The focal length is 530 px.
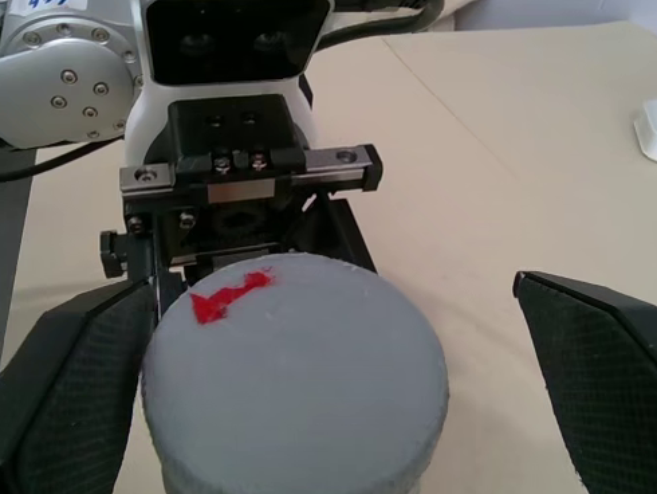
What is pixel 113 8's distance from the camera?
0.660ft

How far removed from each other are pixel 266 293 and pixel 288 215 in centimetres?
8.3

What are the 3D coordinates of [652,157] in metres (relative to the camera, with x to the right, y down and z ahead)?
(0.319, -0.088, 0.541)

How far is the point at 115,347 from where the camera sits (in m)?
0.079

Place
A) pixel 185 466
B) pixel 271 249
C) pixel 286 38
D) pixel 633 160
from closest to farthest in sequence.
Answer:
pixel 185 466, pixel 286 38, pixel 271 249, pixel 633 160

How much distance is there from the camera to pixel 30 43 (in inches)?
7.63

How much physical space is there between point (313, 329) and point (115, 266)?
0.106 metres

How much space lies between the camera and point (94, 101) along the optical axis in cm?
21.3

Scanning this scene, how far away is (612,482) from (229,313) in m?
0.061

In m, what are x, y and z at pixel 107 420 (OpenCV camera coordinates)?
(-0.032, 0.025, 0.074)

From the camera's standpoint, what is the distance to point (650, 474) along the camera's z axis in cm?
6.8

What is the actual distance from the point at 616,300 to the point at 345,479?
0.048m

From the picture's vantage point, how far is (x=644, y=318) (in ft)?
0.249

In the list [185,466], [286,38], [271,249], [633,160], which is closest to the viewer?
[185,466]

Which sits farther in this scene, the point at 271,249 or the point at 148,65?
the point at 271,249

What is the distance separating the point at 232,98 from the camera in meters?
0.154

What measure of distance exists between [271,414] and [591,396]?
0.048 meters

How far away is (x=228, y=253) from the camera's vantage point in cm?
17.4

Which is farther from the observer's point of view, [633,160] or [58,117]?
[633,160]

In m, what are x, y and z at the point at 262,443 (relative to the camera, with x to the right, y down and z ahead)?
(-0.009, 0.027, 0.072)

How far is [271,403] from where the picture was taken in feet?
0.250

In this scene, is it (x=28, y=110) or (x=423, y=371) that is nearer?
(x=423, y=371)

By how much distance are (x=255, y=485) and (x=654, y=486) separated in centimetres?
5.0
